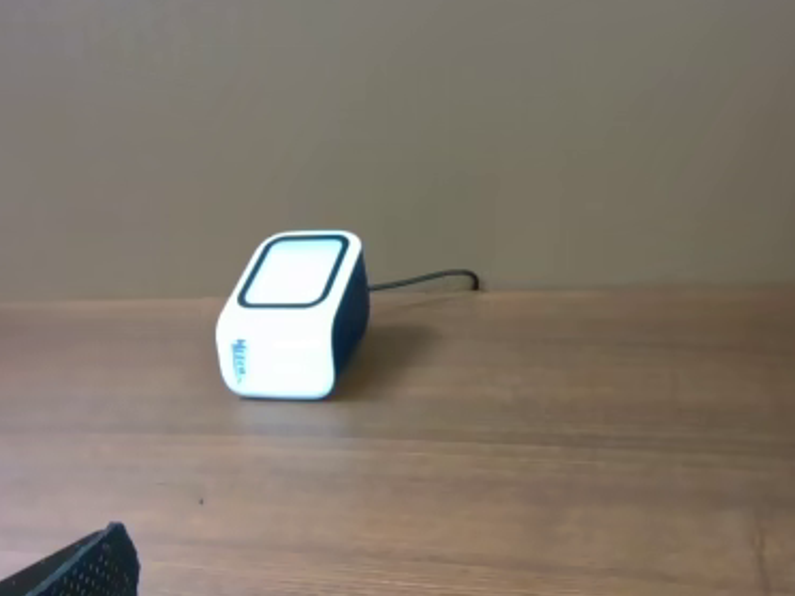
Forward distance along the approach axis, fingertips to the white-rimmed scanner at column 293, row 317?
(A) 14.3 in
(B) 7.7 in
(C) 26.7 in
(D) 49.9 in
A
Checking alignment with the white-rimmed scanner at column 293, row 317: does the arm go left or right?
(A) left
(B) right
A
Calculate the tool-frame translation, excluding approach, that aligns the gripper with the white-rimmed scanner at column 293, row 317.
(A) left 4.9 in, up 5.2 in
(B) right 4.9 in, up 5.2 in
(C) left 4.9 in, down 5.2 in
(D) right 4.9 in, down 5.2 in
C
